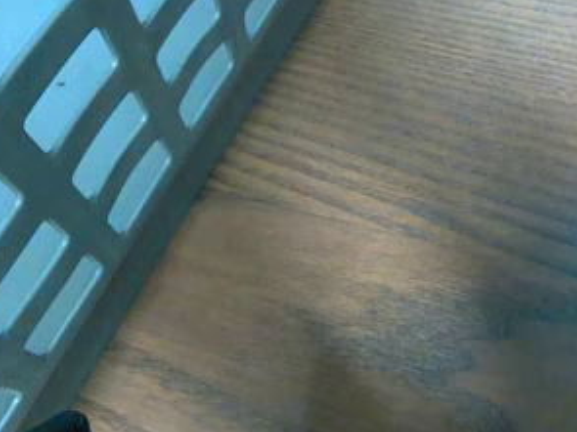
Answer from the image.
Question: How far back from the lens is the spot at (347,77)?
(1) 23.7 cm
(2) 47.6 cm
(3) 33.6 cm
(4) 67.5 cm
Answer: 1

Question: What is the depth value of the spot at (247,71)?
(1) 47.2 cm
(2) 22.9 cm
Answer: 2

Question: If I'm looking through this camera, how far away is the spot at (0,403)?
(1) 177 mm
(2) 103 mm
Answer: 1

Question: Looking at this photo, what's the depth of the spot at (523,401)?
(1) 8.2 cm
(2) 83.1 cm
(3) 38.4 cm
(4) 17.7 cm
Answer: 4

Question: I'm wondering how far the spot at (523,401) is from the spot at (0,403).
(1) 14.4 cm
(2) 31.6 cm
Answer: 1

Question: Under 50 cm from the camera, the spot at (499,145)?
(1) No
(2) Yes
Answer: 2

